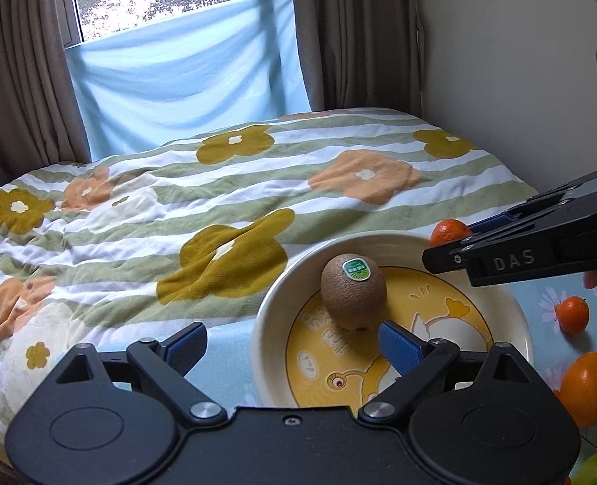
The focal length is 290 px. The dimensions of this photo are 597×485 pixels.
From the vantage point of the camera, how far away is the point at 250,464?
4.4cm

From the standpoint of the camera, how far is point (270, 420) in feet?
0.190

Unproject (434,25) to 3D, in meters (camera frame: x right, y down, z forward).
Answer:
(0.591, -0.949, 0.908)

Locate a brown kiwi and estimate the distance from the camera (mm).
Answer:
(353, 291), 199 mm

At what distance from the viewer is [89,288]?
542mm

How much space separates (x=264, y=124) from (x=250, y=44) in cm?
51.4

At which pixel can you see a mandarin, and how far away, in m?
(449, 231), 0.186 m

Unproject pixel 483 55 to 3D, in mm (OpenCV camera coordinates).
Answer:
(681, -701, 756)

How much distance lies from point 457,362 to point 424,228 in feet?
1.743

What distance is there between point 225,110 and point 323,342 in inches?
53.44

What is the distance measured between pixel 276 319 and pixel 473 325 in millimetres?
158

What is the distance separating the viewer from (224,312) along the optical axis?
453 millimetres

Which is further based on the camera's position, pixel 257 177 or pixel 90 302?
pixel 257 177

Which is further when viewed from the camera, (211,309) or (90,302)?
(90,302)

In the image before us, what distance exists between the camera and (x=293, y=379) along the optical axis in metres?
0.186

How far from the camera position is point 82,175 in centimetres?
95.2

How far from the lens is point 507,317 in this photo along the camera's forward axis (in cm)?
17.8

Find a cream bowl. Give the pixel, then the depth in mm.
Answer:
(270, 301), 205 mm

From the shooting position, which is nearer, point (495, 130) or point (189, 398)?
point (189, 398)

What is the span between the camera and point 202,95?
122.4 centimetres

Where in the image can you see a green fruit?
(596, 474)
